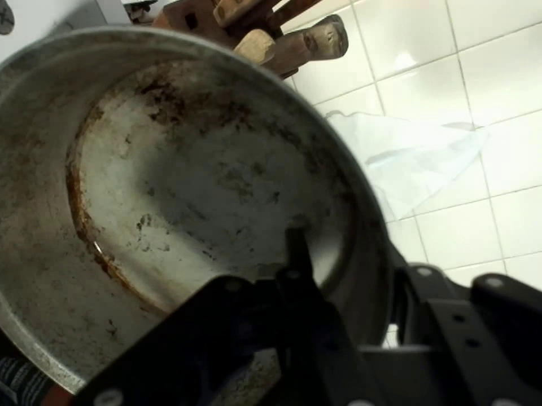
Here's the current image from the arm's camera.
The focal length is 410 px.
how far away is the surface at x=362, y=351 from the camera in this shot about 96 mm
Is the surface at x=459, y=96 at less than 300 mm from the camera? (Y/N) N
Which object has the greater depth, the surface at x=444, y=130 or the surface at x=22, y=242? the surface at x=444, y=130
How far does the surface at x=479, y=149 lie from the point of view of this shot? about 613 mm
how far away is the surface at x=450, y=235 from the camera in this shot about 678 mm
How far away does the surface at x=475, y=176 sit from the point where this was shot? about 632 mm
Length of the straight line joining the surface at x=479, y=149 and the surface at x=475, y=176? about 42 mm
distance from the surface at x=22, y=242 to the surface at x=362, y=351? about 162 mm
